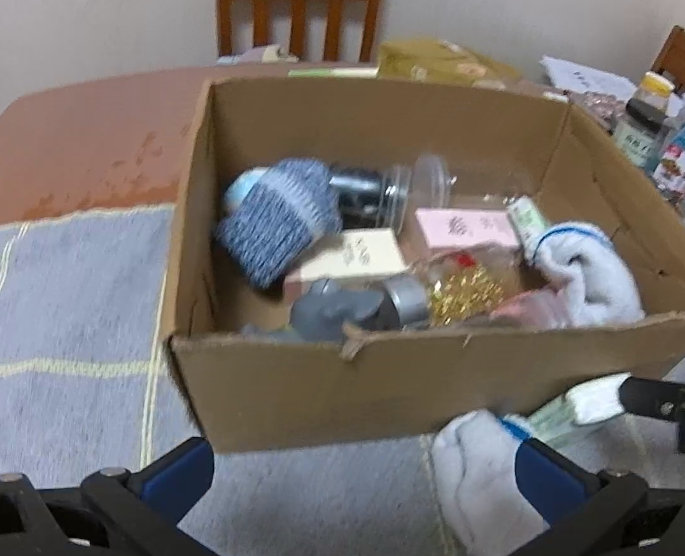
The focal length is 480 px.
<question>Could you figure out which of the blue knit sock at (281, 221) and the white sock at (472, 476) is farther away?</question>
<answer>The blue knit sock, by depth.</answer>
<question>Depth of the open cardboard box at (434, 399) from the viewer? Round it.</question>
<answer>8 inches, roughly.</answer>
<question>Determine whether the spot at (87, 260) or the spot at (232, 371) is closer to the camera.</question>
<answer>The spot at (232, 371) is closer to the camera.</answer>
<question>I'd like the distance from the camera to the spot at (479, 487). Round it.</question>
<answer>I'd say 8 inches.</answer>
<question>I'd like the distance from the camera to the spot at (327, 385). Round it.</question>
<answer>The camera is 7 inches from the spot at (327, 385).</answer>
